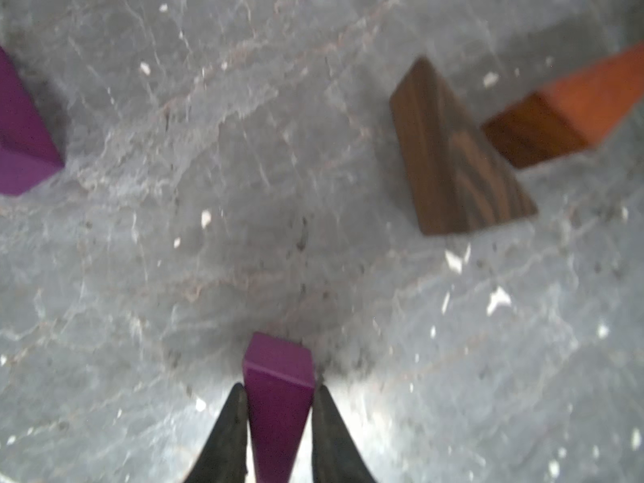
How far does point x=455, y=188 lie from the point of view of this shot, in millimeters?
Approx. 100 millimeters.
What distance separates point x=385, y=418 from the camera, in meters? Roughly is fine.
Approx. 0.12 meters.
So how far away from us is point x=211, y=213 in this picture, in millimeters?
Approx. 114 millimeters.
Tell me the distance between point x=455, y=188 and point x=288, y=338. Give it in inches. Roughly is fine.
Approx. 3 inches.
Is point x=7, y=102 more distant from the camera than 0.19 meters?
No.
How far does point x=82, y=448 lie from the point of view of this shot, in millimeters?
Approx. 106 millimeters.
